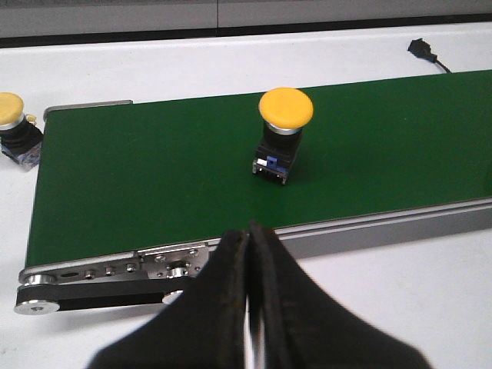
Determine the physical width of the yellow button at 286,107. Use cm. 3.7
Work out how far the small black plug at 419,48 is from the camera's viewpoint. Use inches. 20.8
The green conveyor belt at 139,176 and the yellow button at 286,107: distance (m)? 0.138
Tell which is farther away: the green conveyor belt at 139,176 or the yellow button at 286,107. green conveyor belt
